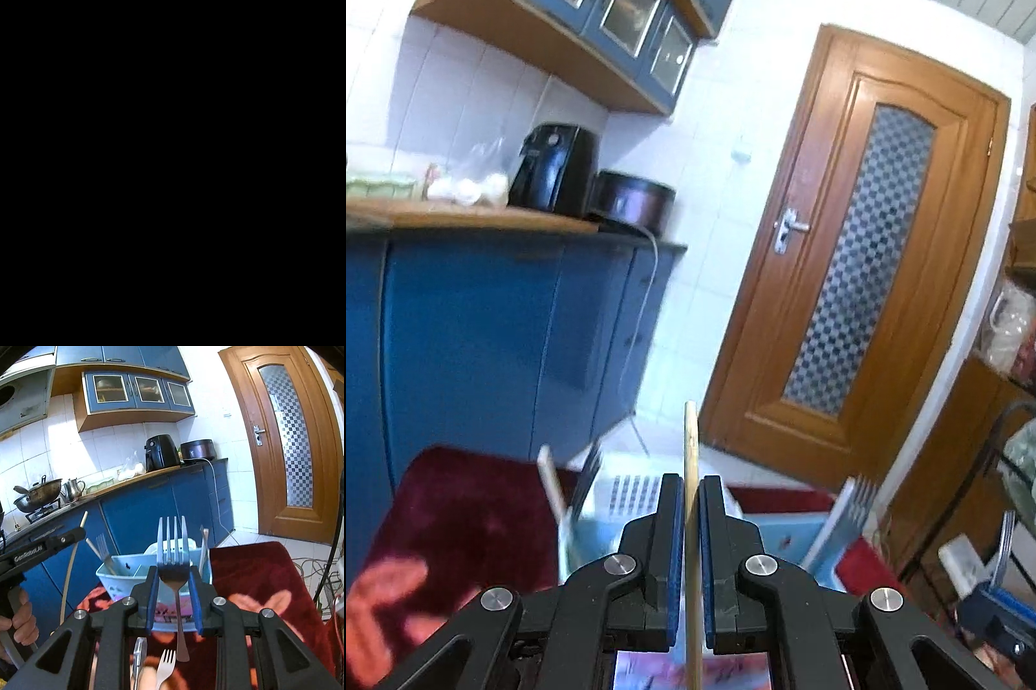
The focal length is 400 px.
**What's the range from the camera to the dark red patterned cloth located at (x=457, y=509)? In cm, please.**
32.4 cm

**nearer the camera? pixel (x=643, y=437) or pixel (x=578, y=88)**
pixel (x=578, y=88)

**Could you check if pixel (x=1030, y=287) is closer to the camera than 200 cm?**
yes

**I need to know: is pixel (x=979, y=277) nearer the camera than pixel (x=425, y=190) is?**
no

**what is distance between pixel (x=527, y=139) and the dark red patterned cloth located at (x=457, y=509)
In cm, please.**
105.1 cm

